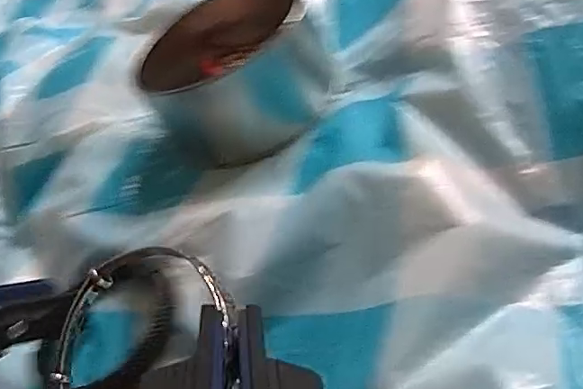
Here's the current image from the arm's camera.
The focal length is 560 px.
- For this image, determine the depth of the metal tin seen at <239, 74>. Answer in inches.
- 9.3 in
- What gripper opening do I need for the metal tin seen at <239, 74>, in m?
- 0.086 m
